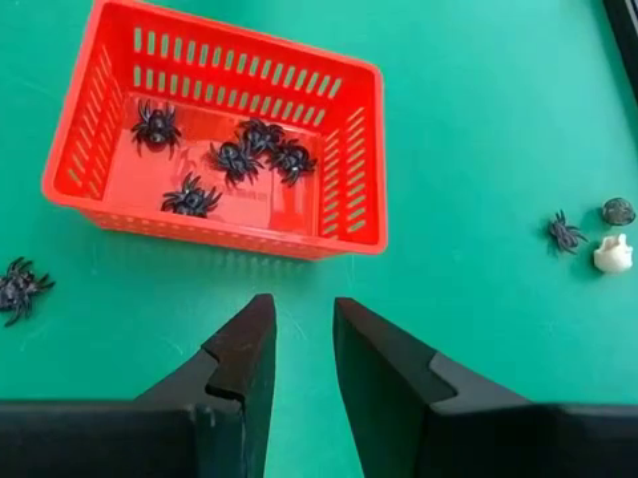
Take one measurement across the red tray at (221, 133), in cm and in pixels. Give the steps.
True size ≈ 15.4 cm
Edges: (67, 100), (386, 183)
Size in the image = sqrt((386 - 67)^2 + (183 - 100)^2) = 330 px
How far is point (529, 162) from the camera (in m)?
0.331
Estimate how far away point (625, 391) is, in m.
0.275
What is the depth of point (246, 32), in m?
0.224
